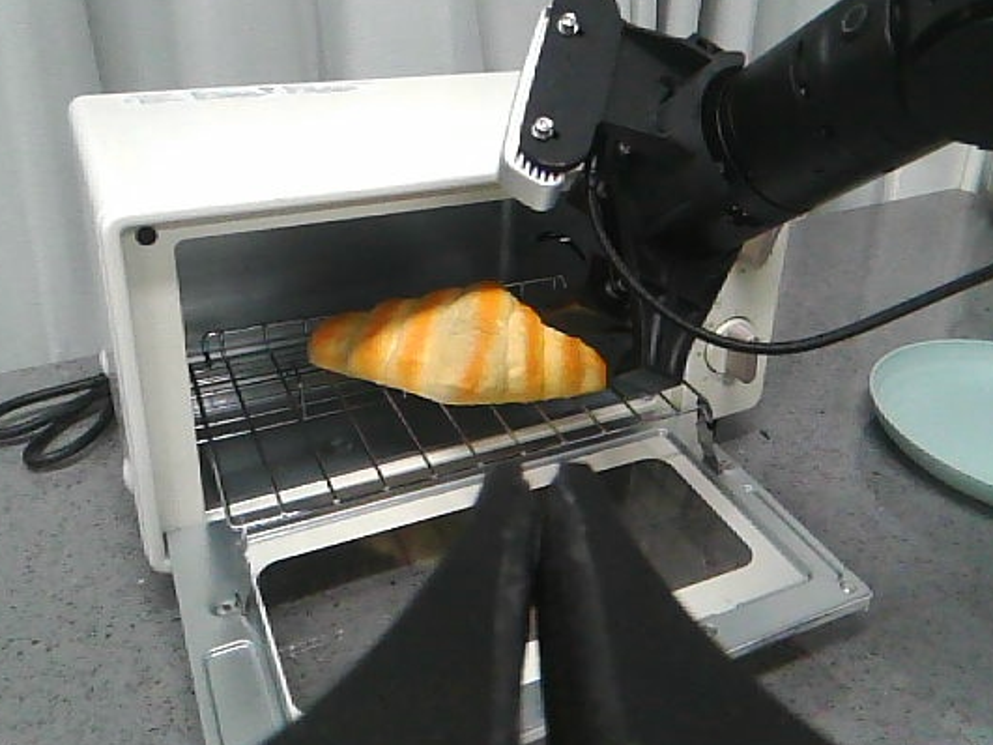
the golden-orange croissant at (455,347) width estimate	2.3 in
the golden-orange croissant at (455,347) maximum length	5.7 in
